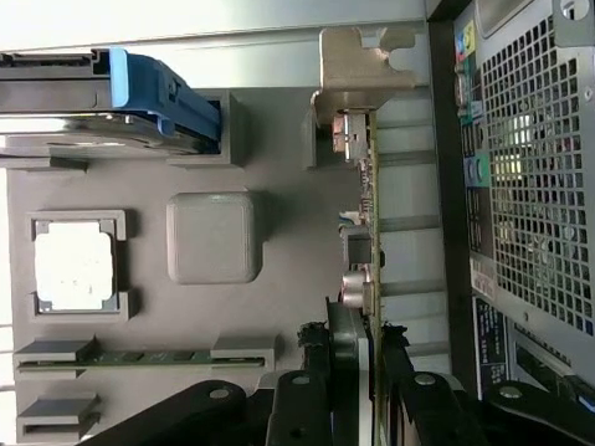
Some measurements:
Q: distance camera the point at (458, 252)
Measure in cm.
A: Somewhere near 28.0 cm.
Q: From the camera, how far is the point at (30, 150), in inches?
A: It's roughly 9.9 in from the lens.
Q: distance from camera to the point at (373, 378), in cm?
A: Roughly 13.1 cm from the viewpoint.
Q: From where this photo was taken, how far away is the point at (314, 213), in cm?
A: It's roughly 29.4 cm from the lens.
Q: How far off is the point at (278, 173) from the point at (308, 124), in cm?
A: Roughly 4.5 cm.
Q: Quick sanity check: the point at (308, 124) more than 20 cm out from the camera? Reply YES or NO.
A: YES
